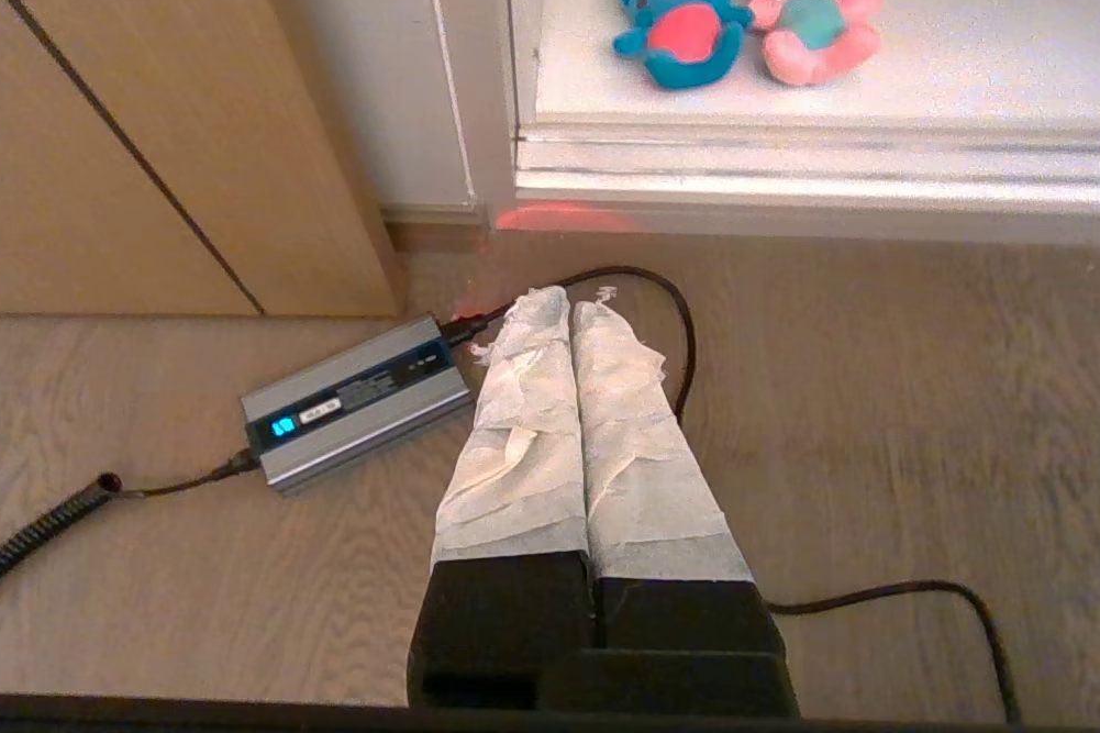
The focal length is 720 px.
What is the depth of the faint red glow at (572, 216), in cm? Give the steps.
Physical size ≈ 14.4 cm
Endpoints: (498, 216), (619, 216)
Size in pixels = 619 − 498 = 121 px
Distance = focal length × physical size / size in pixels = 720 × 14.4 / 121 = 85.7 cm
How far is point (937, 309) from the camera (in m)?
0.792
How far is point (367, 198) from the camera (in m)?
0.662
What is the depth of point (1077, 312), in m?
0.778
